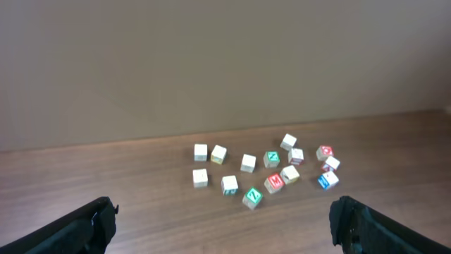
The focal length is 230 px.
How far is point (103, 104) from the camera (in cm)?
48.7
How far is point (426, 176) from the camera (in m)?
0.620
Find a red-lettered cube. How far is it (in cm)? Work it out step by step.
Location: (275, 183)
Edge pixels: (266, 188), (281, 178)
Size in the image = sqrt((281 - 266)**2 + (188 - 178)**2) = 18 px
Actual size ~ 4.1 cm
Depth = focal length * actual size / size in the image = 230 * 4.1 / 18 = 52.4 cm
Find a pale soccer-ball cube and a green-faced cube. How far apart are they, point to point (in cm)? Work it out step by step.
Pale soccer-ball cube: pixel (199, 173), depth ~ 51.5 cm
Green-faced cube: pixel (252, 197), depth ~ 49.2 cm
Difference in the image plane ~ 12.5 cm
Depth difference = 51.5 - 49.2 = 2.3 cm
Total distance = sqrt(difference in the image plane**2 + depth difference**2) = sqrt(12.5**2 + 2.3**2) = 12.7 cm
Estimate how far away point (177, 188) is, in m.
0.516
